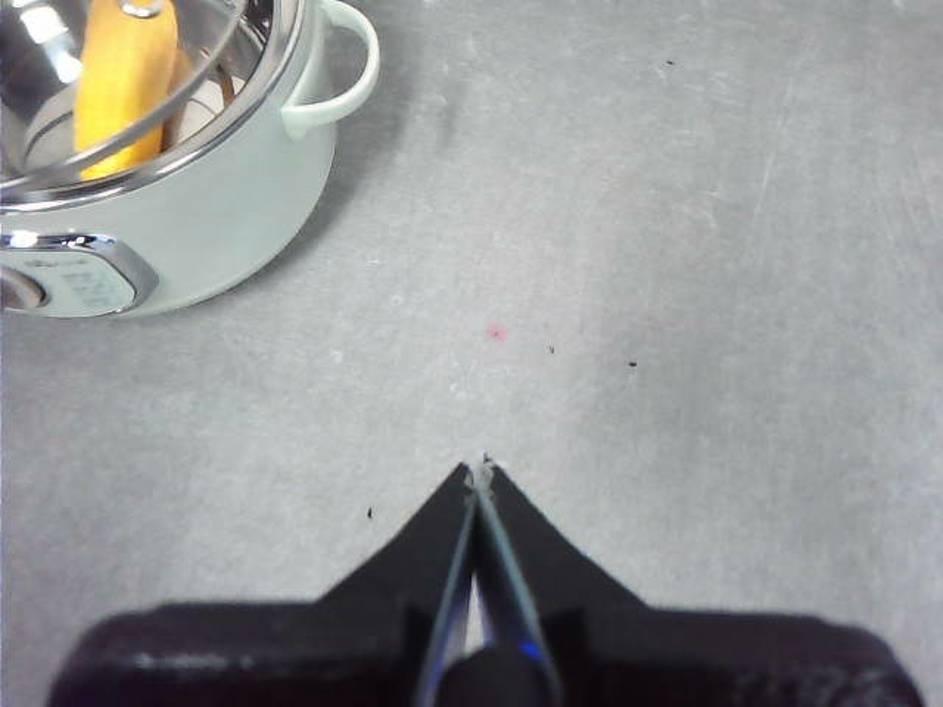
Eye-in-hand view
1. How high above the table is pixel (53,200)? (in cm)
13.6 cm
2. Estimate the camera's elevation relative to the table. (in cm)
38.8 cm
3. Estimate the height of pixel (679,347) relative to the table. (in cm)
0.0 cm
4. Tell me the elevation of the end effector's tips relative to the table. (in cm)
25.4 cm
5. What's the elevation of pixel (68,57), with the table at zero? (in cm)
3.6 cm
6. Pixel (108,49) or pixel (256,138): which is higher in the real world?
Pixel (256,138)
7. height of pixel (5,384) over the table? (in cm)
0.0 cm
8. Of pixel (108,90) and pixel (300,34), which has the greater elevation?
Pixel (300,34)
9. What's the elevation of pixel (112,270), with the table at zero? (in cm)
9.5 cm
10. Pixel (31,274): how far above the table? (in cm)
9.8 cm
